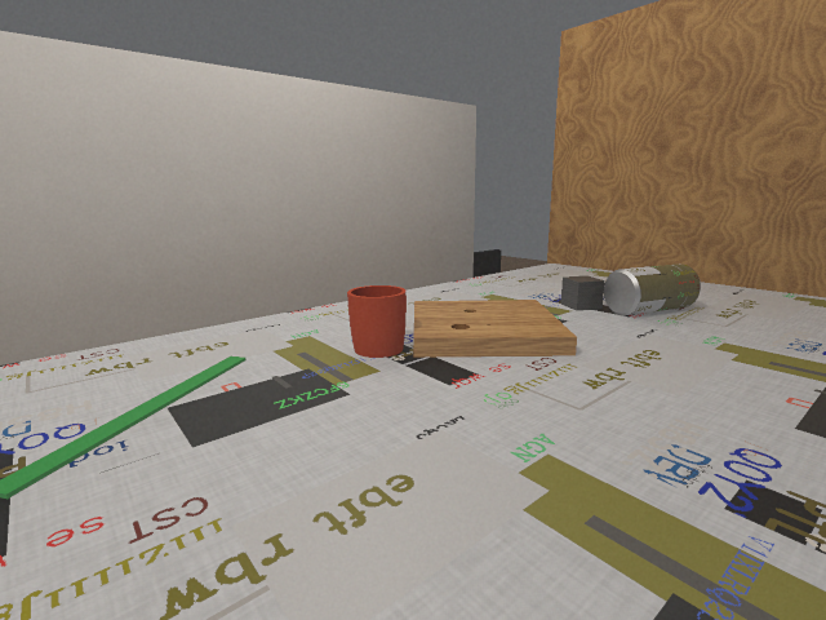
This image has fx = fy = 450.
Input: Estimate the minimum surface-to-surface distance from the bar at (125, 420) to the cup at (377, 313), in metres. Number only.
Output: 0.116
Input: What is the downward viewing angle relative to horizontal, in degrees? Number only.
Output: 15
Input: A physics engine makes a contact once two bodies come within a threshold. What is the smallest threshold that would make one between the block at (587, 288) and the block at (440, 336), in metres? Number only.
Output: 0.067
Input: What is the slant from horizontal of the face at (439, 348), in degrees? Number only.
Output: 90
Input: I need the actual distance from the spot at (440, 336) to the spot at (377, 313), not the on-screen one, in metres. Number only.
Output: 0.074
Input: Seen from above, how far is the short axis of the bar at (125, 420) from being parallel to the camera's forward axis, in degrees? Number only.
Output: 75
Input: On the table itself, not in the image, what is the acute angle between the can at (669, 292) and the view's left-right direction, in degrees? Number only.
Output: 21
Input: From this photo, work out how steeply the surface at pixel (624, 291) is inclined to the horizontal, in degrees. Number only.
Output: 90
